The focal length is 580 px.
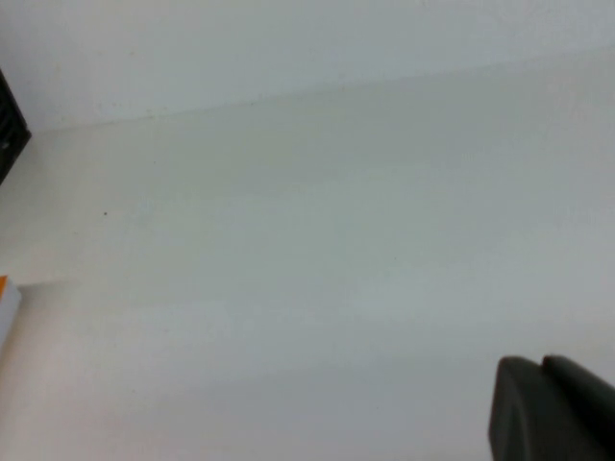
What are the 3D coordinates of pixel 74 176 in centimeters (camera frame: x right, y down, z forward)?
(-19.9, -5.8, 50.6)

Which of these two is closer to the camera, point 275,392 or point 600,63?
point 275,392

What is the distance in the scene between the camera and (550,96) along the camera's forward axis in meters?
0.52

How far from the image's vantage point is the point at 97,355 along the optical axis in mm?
341

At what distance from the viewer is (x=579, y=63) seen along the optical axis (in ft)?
1.83

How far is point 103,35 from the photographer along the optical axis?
532 mm

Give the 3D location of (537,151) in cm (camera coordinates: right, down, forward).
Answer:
(17.8, -7.1, 45.1)

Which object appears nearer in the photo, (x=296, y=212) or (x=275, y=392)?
(x=275, y=392)

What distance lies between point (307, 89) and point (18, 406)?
38.8cm

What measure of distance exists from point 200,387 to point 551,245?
0.756ft

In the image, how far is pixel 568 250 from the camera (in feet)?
1.19

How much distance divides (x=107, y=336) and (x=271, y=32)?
1.073 ft

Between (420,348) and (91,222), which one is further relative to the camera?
(91,222)

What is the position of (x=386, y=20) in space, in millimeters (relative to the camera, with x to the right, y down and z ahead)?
(75, -206, 544)

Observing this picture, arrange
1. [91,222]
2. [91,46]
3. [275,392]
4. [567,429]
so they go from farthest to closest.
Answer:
[91,46] > [91,222] > [275,392] > [567,429]

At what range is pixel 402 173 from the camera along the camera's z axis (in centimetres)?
45.0

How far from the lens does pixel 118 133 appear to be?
55.9 centimetres

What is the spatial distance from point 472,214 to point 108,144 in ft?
1.11

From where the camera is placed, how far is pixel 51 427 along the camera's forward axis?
1.001 ft

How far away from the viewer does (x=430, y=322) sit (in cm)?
33.2

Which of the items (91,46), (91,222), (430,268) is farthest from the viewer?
(91,46)

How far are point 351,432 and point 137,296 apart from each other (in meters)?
0.17

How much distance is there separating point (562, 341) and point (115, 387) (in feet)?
0.79
